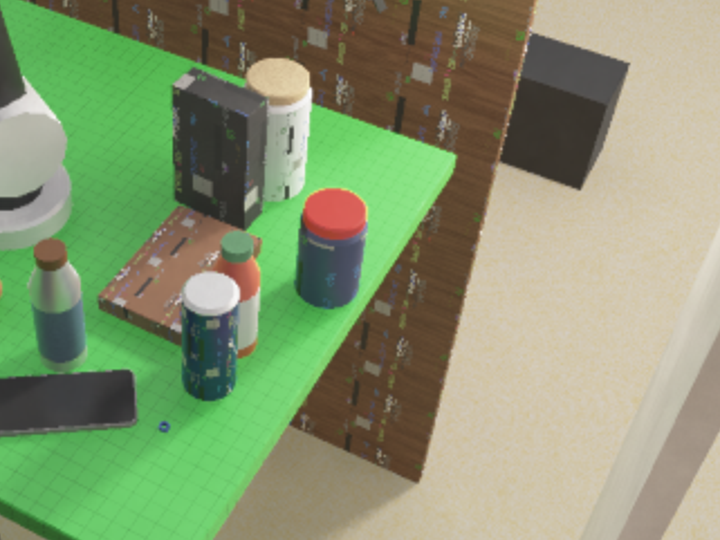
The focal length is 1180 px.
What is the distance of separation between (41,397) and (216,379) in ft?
0.558

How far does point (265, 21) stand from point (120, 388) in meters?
0.715

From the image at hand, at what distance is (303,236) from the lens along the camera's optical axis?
1.177 meters

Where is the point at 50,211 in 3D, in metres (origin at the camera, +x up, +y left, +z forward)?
(0.063, 0.332, 1.249)

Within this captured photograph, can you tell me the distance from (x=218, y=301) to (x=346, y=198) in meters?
0.202

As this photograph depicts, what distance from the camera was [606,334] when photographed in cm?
252.4

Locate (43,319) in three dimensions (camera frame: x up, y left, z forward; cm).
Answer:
(-4.6, 29.6, 108.9)

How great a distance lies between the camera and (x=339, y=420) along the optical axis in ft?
7.198

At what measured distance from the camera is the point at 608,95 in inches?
104.97

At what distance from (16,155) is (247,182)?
0.243 meters

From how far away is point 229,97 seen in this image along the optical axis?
47.48 inches

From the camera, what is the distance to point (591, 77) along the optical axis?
270.7 cm

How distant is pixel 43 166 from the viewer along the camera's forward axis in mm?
1208

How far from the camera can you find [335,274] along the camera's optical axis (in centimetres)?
119.4

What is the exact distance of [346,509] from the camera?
7.085 ft

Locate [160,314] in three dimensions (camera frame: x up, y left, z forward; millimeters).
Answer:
(-45, 200, 1180)
